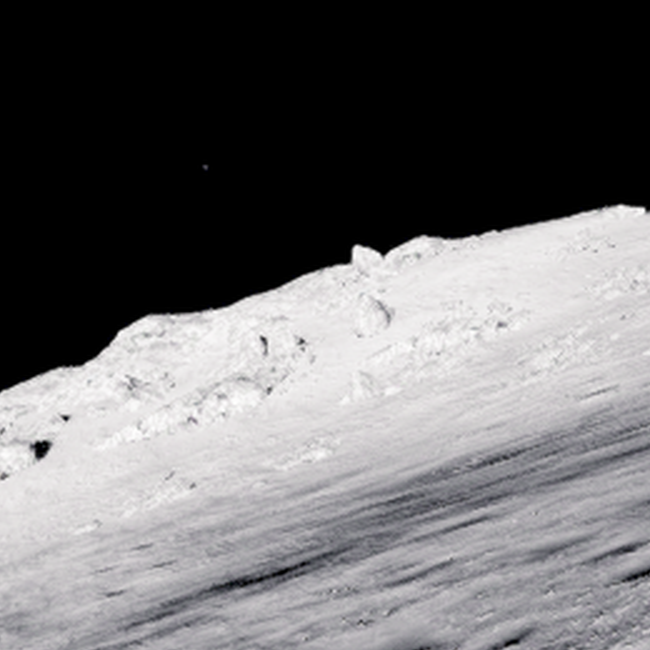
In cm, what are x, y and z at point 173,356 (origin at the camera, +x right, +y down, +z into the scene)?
(-1168, 313, 6898)

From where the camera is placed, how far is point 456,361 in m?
47.2

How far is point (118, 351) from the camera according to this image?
72298mm

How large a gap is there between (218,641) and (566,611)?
6.18m

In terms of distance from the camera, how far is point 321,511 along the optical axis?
83.6ft

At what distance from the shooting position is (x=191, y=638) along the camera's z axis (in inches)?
456

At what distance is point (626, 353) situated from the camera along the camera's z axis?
35.1m

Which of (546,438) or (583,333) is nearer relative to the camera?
(546,438)

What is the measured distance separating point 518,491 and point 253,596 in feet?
16.4

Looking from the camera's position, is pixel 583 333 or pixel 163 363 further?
pixel 163 363

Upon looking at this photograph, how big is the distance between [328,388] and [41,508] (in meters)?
17.8

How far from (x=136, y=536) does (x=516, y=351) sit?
2195 centimetres

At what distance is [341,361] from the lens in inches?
2160

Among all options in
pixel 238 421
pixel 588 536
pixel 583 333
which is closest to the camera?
pixel 588 536

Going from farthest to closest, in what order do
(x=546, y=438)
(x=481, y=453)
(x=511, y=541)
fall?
(x=481, y=453)
(x=546, y=438)
(x=511, y=541)

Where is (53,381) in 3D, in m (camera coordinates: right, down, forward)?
(-23.20, 5.79, 77.09)

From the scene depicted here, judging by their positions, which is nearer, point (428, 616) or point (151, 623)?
point (428, 616)

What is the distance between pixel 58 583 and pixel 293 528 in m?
12.3

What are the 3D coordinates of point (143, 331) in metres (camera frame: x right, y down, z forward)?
(-14.84, 1.25, 73.86)

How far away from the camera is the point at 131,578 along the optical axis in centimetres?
2518

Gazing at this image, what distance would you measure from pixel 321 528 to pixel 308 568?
260 inches

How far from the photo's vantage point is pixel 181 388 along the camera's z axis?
2430 inches

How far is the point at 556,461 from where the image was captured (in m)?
17.0
